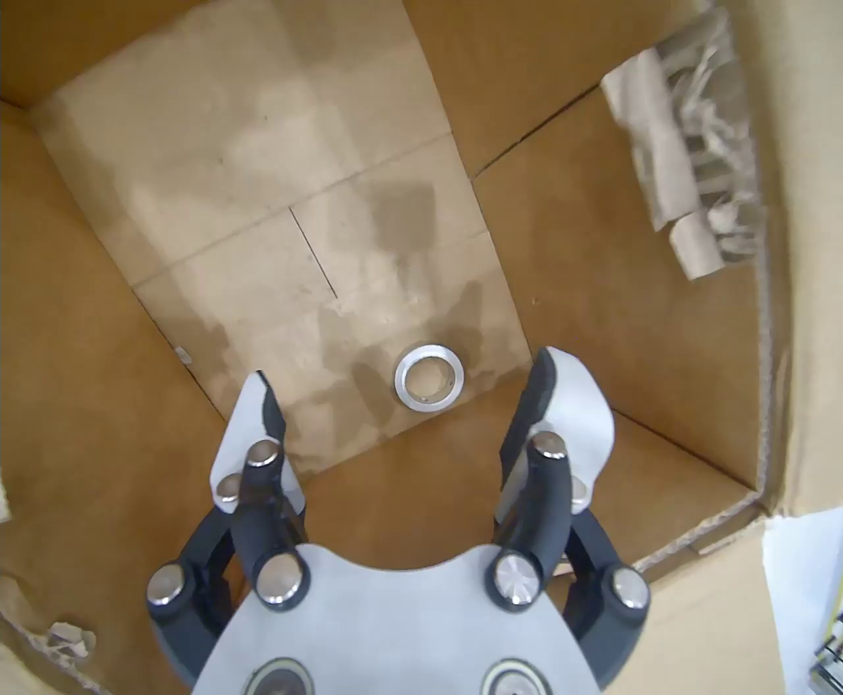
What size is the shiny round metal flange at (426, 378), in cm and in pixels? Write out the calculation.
Physical size ≈ 5.1 cm
Opposite edges: (394, 378), (464, 378)
Size in the image = 464 − 394 = 70 px
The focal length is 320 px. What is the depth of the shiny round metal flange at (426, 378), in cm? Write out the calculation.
Distance from the camera = focal length × physical size / size in the image = 320 × 5.1 / 70 = 23.3 cm
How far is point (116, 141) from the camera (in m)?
0.173
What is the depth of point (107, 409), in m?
0.149
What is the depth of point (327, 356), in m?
0.225
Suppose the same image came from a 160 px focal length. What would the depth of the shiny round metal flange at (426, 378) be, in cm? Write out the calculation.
Distance from the camera = focal length × physical size / size in the image = 160 × 5.1 / 70 = 11.7 cm
